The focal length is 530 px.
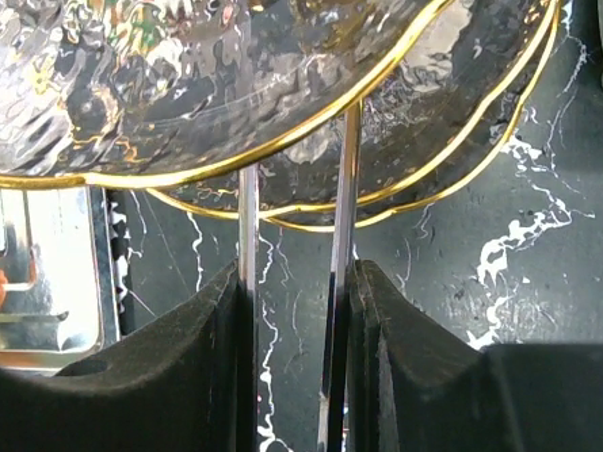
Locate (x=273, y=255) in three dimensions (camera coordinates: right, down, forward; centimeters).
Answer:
(-1.8, 1.8, 34.0)

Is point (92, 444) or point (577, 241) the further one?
point (577, 241)

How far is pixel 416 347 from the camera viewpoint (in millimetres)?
82

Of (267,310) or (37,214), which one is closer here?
(267,310)

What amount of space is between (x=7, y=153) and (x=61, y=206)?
283 mm

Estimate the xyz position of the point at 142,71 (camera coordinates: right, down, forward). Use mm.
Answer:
(-36, -35, 122)

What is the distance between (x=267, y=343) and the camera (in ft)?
1.149

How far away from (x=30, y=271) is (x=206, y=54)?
313 millimetres

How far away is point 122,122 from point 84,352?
30.7cm

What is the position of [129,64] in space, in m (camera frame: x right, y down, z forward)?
(-0.039, -0.037, 0.123)

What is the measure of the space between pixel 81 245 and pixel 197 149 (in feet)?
0.982

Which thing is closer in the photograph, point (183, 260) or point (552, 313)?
point (552, 313)

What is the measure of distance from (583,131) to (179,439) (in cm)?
29.9

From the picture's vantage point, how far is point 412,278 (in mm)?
324

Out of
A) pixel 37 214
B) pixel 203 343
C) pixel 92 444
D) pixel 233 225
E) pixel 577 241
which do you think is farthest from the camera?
pixel 37 214

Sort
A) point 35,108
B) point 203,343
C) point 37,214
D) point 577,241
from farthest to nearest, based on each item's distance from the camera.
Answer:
point 37,214, point 577,241, point 35,108, point 203,343

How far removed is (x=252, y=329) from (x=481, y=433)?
0.299 feet

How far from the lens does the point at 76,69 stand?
12.2 cm

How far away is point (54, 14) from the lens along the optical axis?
125 mm

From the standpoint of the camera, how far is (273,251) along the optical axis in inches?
13.35

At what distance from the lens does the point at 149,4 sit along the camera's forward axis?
4.99 inches

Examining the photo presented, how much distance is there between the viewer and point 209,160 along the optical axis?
0.093 metres

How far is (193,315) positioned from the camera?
0.099m
